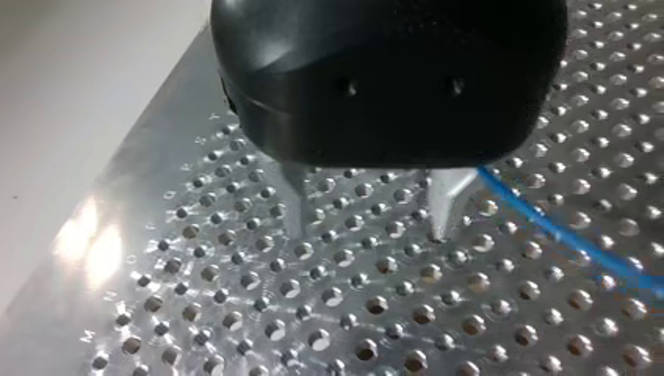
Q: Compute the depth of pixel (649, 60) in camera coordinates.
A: 273 millimeters
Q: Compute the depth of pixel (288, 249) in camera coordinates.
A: 228 millimeters
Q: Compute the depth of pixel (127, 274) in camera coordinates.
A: 231 millimeters
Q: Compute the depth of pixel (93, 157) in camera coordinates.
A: 300 millimeters
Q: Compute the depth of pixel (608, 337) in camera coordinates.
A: 187 millimeters
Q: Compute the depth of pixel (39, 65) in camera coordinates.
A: 371 millimeters
